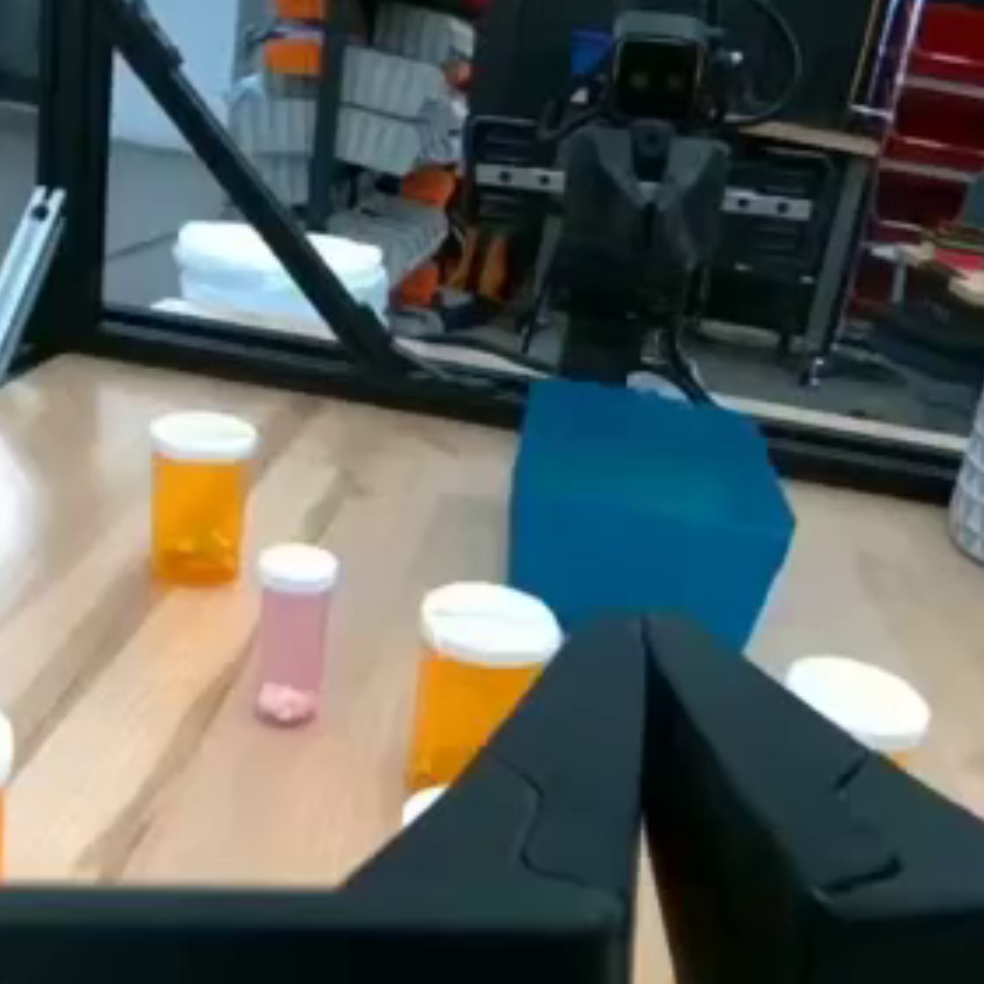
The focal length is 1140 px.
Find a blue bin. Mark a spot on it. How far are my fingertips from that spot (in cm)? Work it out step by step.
Where the fingertips would meet: at (631, 651), depth: about 10.9 cm
Blue bin: at (649, 527), depth: about 47.8 cm
Ahead = object depth - fingertip depth = 47.8 - 10.9 = 36.9 cm
Right of the fingertips: about 4.3 cm
Down from the fingertips: about 1.1 cm
Total distance = sqrt(ahead^2 + right^2 + down^2) = sqrt(36.9^2 + 4.3^2 + 1.1^2) = 37.2 cm
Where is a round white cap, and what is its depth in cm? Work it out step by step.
Pixel: (877, 709)
Edges: (799, 661), (922, 735)
Size in pixels = sqrt((922 - 799)^2 + (735 - 661)^2) = 144 px
True size: about 4.4 cm
Distance = focal length * true size / size in pixels = 1140 * 4.4 / 144 = 34.8 cm
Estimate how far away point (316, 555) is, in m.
0.398
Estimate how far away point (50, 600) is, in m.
0.458
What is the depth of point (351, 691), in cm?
43.2
